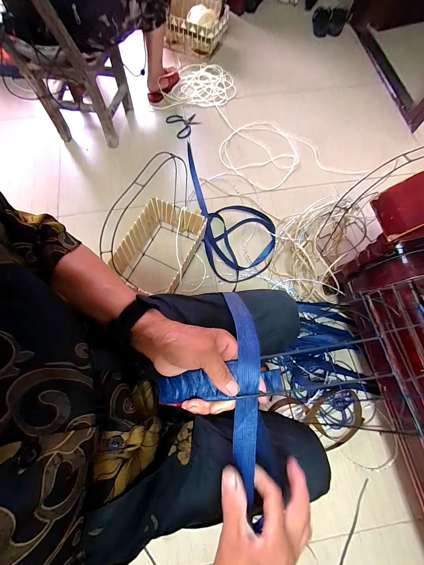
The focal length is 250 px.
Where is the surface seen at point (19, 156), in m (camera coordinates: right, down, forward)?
(-1.152, -0.751, 1.502)

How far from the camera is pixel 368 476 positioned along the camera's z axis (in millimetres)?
735

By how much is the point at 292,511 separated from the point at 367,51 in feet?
6.631

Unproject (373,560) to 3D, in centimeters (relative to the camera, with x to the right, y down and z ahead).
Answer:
(45.2, 77.8, 66.9)

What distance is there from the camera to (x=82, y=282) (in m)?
0.287

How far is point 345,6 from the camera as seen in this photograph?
1.698m

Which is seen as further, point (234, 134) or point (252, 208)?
point (234, 134)

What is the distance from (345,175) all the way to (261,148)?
0.400m

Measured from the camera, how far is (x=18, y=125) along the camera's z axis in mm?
1371

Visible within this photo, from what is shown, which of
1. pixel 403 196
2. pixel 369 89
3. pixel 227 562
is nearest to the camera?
pixel 227 562

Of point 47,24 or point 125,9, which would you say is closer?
point 47,24

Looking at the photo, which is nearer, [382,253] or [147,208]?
[382,253]

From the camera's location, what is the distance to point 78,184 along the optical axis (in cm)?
160.5

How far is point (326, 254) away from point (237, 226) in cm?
36.3

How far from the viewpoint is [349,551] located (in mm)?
683

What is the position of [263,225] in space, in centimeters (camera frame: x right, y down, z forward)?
(21.1, -23.0, 102.3)

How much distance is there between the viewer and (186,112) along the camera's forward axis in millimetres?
1265

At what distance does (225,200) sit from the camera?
109.1 centimetres

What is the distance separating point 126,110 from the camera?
124.6 centimetres

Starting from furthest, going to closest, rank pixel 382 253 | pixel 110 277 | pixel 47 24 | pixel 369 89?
1. pixel 369 89
2. pixel 47 24
3. pixel 382 253
4. pixel 110 277

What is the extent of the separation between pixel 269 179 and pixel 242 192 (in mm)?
148

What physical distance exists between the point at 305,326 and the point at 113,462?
29.78 inches

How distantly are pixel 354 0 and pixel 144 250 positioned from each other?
2.164 m
